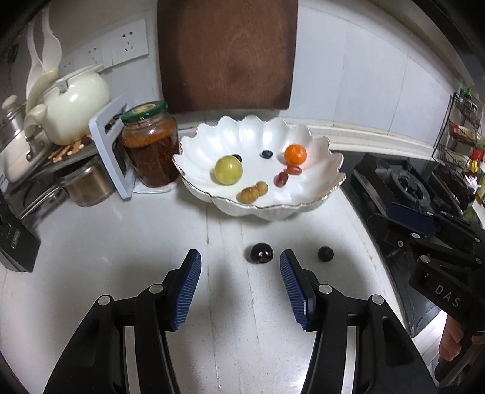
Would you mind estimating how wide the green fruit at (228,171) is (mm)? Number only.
46
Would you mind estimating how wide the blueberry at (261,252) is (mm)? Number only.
28
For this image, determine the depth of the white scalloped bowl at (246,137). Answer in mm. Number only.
393
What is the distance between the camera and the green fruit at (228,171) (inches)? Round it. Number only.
11
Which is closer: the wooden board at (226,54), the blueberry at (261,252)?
blueberry
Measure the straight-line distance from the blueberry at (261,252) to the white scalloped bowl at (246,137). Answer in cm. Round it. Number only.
27
